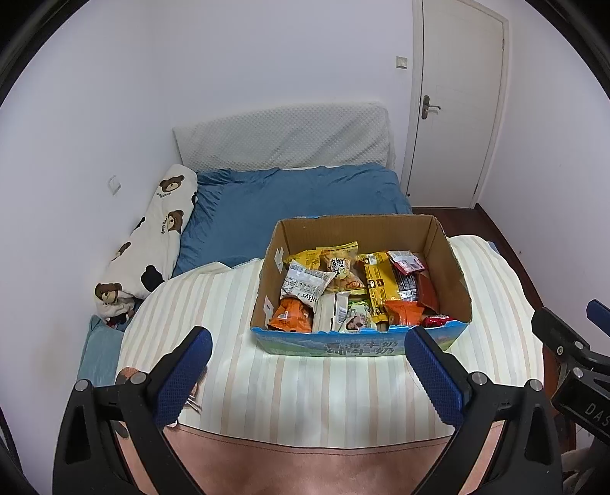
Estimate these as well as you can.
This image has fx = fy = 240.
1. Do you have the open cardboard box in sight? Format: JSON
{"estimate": true}
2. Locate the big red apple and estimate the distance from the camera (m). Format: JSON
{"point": null, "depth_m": null}
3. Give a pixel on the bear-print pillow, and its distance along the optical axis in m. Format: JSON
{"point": [151, 244], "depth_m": 1.06}
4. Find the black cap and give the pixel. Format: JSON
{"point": null}
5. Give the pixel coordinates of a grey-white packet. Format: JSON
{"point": [303, 283]}
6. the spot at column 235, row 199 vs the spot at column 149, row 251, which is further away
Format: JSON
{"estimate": "spot at column 235, row 199"}
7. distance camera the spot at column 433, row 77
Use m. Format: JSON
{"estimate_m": 1.23}
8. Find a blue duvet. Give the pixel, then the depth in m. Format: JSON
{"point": [289, 201], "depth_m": 1.46}
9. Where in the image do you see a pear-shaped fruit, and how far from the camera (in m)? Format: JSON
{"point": null, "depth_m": null}
